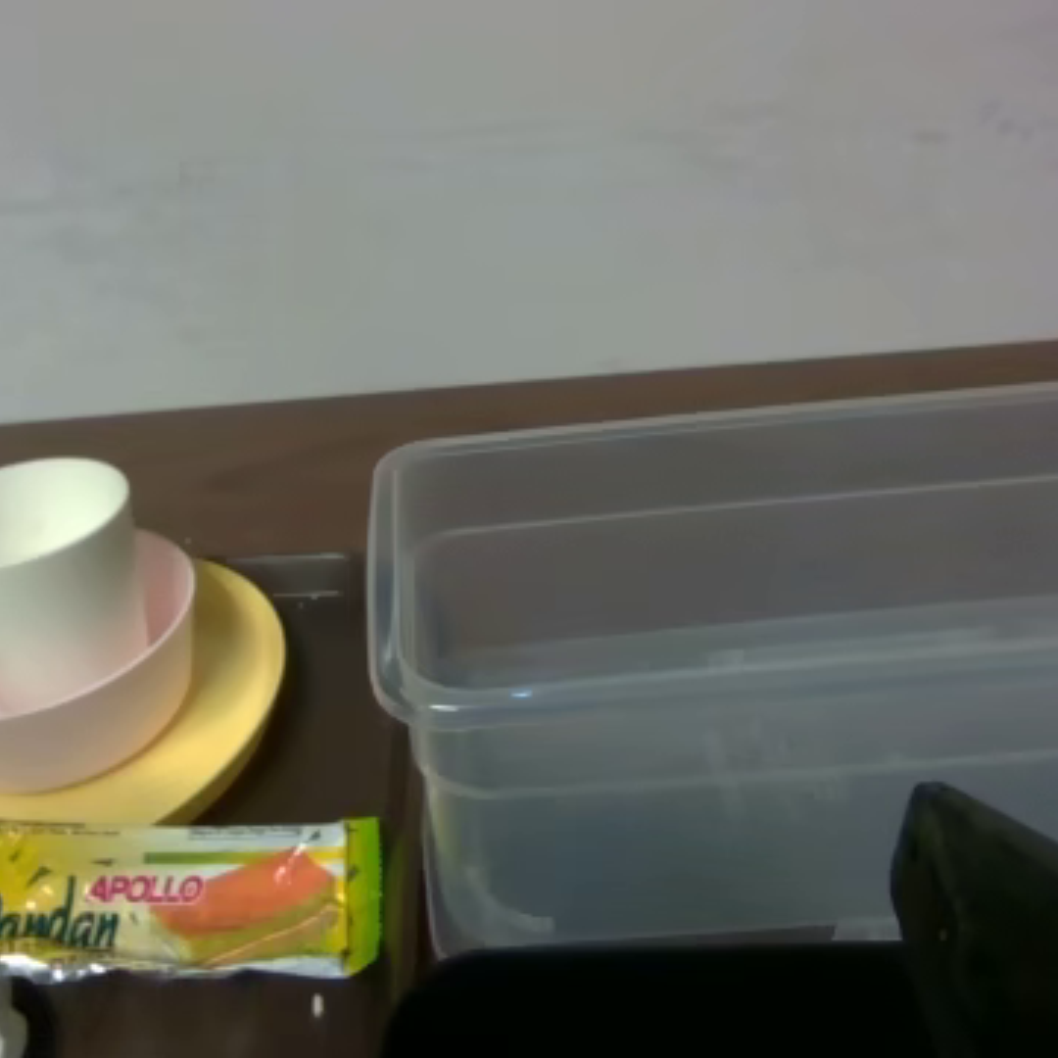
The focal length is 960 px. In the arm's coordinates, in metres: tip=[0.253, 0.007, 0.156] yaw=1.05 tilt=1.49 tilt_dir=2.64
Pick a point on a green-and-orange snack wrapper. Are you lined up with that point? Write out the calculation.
Green-and-orange snack wrapper: pixel (83, 897)
Going straight down, the gripper lands: below the picture
Offset right in the picture ~ -0.110 m
Offset up in the picture ~ 0.117 m
Picture right, in the arm's axes = (cos(yaw), sin(yaw)) = (cos(1.05), sin(1.05)) = (0.498, 0.867)
Picture up, in the arm's axes = (-sin(yaw), cos(yaw)) = (-0.867, 0.498)
Move = offset right * picture right + offset up * picture up = -0.110 * (0.498, 0.867) + 0.117 * (-0.867, 0.498) = (-0.156, -0.037) m
Target = tip + move = (0.253, 0.007) + (-0.156, -0.037) = (0.097, -0.030) m
Length of the move = sqrt((-0.156)**2 + (-0.037)**2) = 0.160 m
Lined up (within 0.02 m)? 0.160 >= 0.02, so no
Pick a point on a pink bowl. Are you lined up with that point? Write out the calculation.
Pink bowl: pixel (33, 750)
Going straight down, the gripper lands: below the picture
Offset right in the picture ~ -0.141 m
Offset up in the picture ~ 0.169 m
Picture right, in the arm's axes = (cos(yaw), sin(yaw)) = (cos(1.05), sin(1.05)) = (0.498, 0.867)
Picture up, in the arm's axes = (-sin(yaw), cos(yaw)) = (-0.867, 0.498)
Move = offset right * picture right + offset up * picture up = -0.141 * (0.498, 0.867) + 0.169 * (-0.867, 0.498) = (-0.217, -0.038) m
Target = tip + move = (0.253, 0.007) + (-0.217, -0.038) = (0.036, -0.031) m
Length of the move = sqrt((-0.217)**2 + (-0.038)**2) = 0.220 m
Lined up (within 0.02 m)? 0.220 >= 0.02, so no
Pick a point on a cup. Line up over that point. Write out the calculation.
Cup: pixel (57, 615)
Going straight down, the gripper lands: below the picture
Offset right in the picture ~ -0.126 m
Offset up in the picture ~ 0.188 m
Picture right, in the arm's axes = (cos(yaw), sin(yaw)) = (cos(1.05), sin(1.05)) = (0.498, 0.867)
Picture up, in the arm's axes = (-sin(yaw), cos(yaw)) = (-0.867, 0.498)
Move = offset right * picture right + offset up * picture up = -0.126 * (0.498, 0.867) + 0.188 * (-0.867, 0.498) = (-0.226, -0.016) m
Target = tip + move = (0.253, 0.007) + (-0.226, -0.016) = (0.027, -0.009) m
Length of the move = sqrt((-0.226)**2 + (-0.016)**2) = 0.227 m
Lined up before the move (within 0.02 m)? 0.227 >= 0.02, so no
